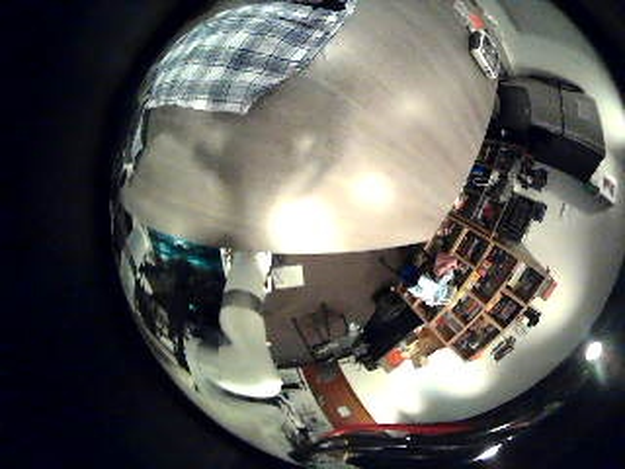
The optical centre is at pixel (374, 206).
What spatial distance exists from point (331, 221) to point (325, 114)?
0.198 metres

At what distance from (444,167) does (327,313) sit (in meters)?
1.899

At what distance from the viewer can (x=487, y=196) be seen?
1592 millimetres

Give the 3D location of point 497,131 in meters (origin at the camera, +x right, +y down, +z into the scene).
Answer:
(1.666, -1.018, 1.481)

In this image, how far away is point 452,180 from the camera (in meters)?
0.452

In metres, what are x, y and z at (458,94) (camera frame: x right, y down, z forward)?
(0.239, -0.322, 0.320)

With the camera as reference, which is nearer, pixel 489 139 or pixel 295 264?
pixel 295 264

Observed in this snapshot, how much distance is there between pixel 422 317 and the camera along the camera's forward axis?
1740mm

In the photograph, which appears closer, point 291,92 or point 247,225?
point 291,92

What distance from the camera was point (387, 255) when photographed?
5.710ft

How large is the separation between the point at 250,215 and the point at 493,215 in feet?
7.371

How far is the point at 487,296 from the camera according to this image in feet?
4.514

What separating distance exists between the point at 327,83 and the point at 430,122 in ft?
0.814

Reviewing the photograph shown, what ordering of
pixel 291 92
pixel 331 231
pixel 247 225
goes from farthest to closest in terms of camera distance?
pixel 331 231, pixel 247 225, pixel 291 92

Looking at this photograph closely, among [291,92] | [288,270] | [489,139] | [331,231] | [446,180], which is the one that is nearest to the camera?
[291,92]

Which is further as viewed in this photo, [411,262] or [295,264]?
[411,262]

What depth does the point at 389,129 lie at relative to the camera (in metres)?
0.272

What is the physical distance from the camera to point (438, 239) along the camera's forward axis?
6.502ft

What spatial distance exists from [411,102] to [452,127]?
169 mm

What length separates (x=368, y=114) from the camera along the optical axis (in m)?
0.238

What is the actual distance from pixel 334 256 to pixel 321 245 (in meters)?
1.150

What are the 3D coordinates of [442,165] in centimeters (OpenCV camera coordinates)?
(19.6, -12.0, 39.4)

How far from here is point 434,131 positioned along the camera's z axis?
331 millimetres
